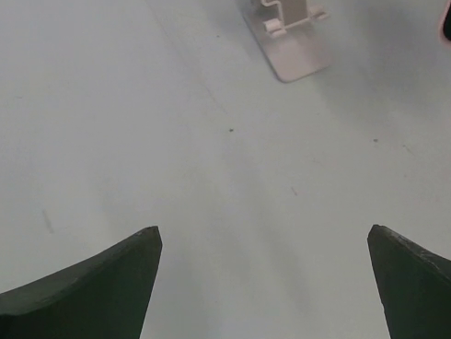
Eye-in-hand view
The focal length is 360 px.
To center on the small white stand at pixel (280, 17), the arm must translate right.
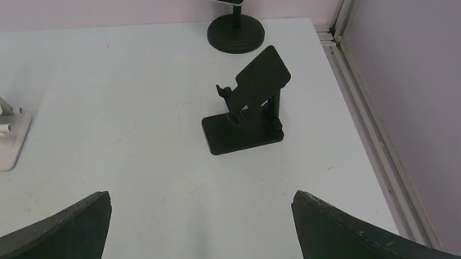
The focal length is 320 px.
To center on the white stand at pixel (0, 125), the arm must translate left.
